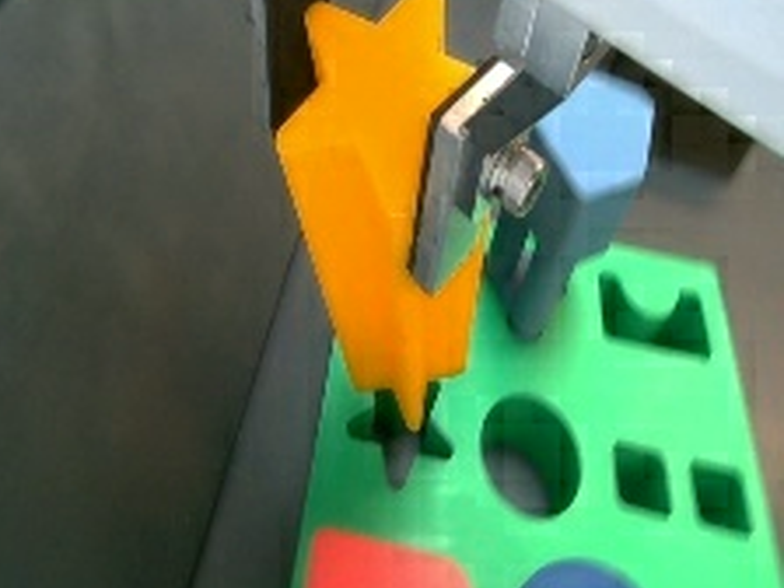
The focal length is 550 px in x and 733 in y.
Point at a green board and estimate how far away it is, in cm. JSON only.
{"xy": [631, 411], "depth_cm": 29.9}
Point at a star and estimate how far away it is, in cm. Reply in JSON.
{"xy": [351, 155], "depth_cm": 13.0}
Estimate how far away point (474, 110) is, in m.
0.11
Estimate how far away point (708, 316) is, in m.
0.33
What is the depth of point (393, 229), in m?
0.13
